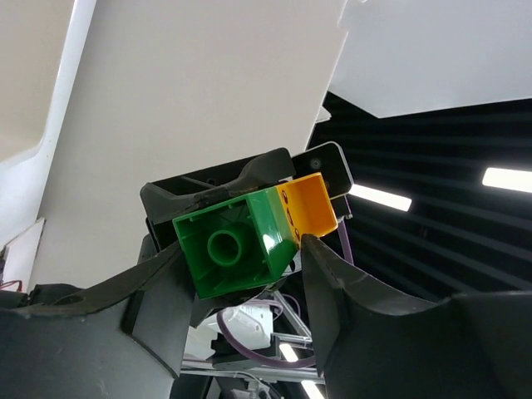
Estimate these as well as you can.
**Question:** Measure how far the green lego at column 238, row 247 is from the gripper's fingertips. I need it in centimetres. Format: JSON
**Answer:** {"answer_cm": 3.3}

